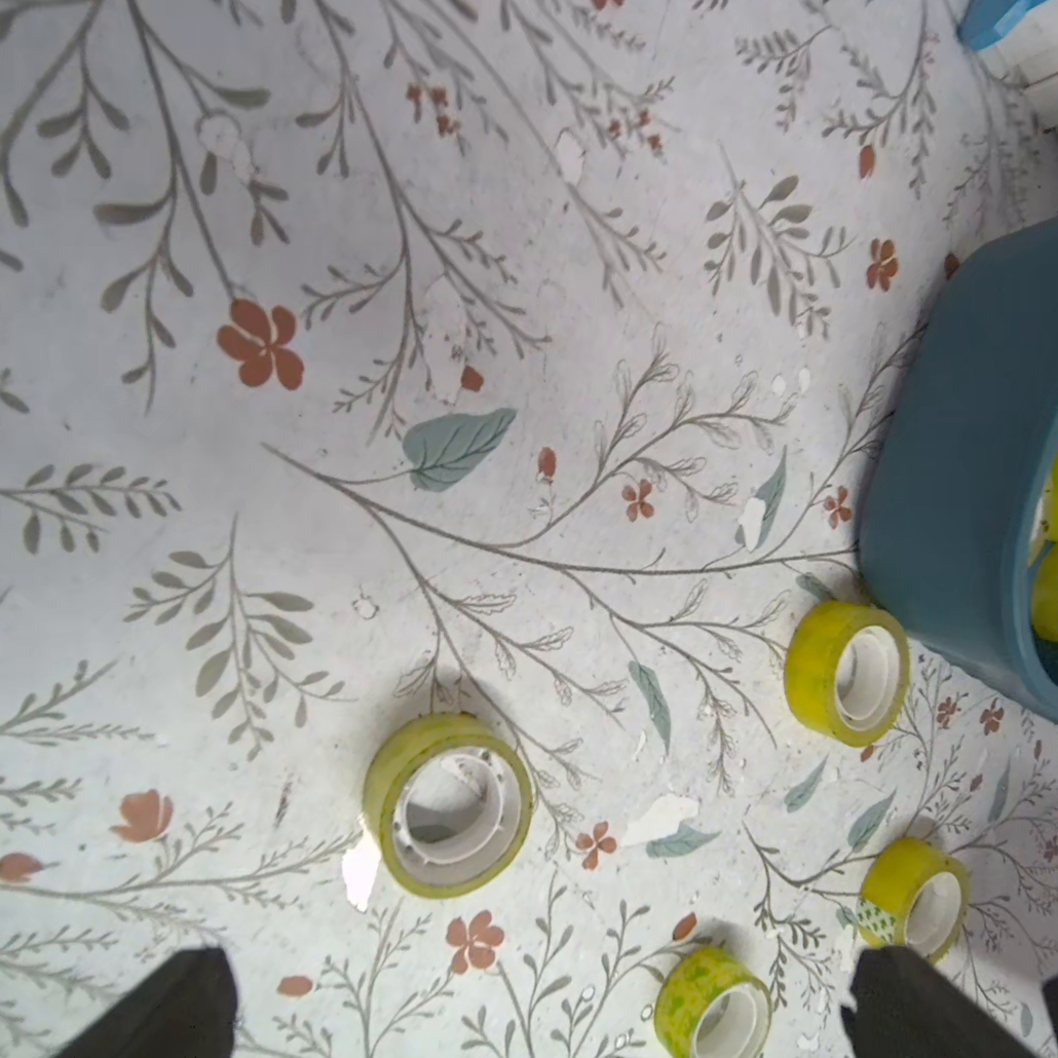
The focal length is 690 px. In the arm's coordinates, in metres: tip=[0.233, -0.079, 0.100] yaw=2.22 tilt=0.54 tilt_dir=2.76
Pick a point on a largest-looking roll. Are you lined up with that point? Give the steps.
Largest-looking roll: pixel (452, 807)
Spot straight below the gripper: (395, 739)
Offset right in the image ~ 0.017 m
Offset up in the image ~ -0.027 m
Image right, in the arm's axes = (cos(yaw), sin(yaw)) = (cos(2.22), sin(2.22)) = (-0.605, 0.797)
Image up, in the arm's axes = (-sin(yaw), cos(yaw)) = (-0.797, -0.605)
Move = offset right * image right + offset up * image up = 0.017 * (-0.605, 0.797) + (-0.027) * (-0.797, -0.605) = (0.011, 0.030) m
New position = tip + move = (0.233, -0.079) + (0.011, 0.030) = (0.244, -0.049) m
Distance to move = sqrt(0.011**2 + 0.030**2) = 0.032 m
Lined up (within 0.02 m)? 0.032 >= 0.02, so no
